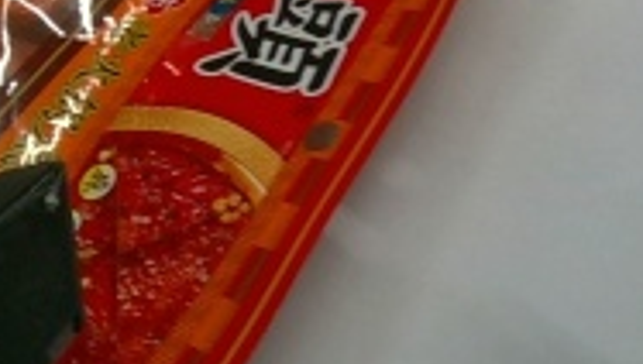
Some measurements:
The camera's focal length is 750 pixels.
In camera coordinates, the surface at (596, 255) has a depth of 14.6 cm.
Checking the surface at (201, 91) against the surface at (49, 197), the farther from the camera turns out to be the surface at (201, 91).
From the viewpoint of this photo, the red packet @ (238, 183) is 14.8 cm away.
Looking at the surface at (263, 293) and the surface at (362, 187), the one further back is the surface at (362, 187).
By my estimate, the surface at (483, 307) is 14.5 cm from the camera.
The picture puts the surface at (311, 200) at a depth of 13.8 cm.
